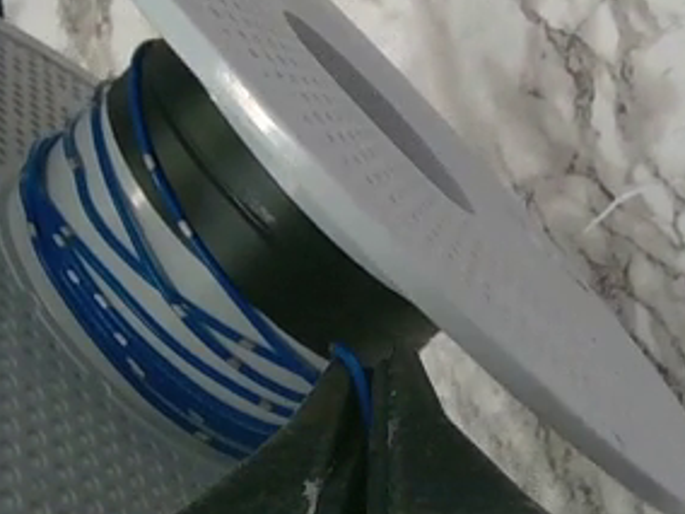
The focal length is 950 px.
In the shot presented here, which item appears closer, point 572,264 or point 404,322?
point 404,322

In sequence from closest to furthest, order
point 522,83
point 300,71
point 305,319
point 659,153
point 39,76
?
point 300,71, point 305,319, point 39,76, point 659,153, point 522,83

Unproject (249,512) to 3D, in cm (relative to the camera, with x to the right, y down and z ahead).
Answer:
(-0.8, 2.2, 8.2)

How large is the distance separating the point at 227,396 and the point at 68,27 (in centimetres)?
41.6

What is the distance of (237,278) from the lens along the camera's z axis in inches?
6.26

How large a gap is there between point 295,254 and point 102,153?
39mm

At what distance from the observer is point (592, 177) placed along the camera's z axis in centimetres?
34.8

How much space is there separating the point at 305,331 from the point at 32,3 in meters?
0.46

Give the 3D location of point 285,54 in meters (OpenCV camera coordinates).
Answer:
(-0.008, -0.031, 0.144)

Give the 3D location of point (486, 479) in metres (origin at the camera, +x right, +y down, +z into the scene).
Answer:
(0.013, 0.021, 0.088)

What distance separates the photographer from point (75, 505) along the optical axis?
14.6cm

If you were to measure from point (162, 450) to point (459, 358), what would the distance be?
0.21 meters

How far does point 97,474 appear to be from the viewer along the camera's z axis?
15.4cm

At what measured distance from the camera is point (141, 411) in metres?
0.17

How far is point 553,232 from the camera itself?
1.156ft

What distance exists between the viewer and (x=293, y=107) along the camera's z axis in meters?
0.13

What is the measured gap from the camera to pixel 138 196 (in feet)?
0.53

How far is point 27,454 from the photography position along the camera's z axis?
0.478ft

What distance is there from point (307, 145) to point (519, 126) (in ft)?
0.86

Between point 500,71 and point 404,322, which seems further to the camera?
point 500,71

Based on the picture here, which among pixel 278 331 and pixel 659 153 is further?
pixel 659 153

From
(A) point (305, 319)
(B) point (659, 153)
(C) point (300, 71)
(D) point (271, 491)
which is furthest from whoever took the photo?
(B) point (659, 153)

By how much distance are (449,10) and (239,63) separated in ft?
0.96
